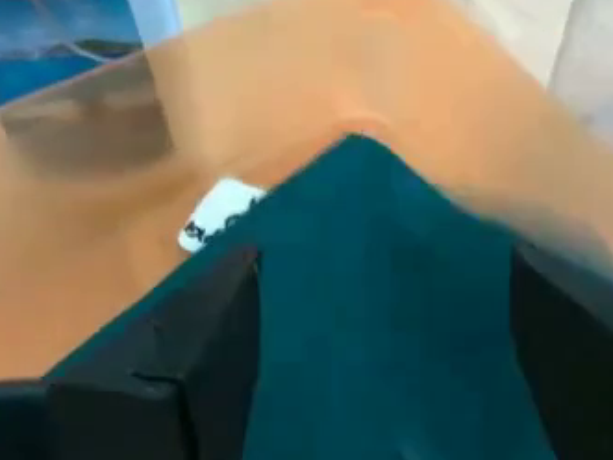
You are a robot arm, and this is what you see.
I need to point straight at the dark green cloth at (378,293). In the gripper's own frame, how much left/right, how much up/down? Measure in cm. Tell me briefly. Move 0.4 centimetres to the right and 5.4 centimetres down.
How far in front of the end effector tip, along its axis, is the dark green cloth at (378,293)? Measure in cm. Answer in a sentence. The forward offset of the dark green cloth at (378,293) from the gripper's fingertips along the approach axis is 7.8 centimetres.
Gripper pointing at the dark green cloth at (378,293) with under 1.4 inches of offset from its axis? no
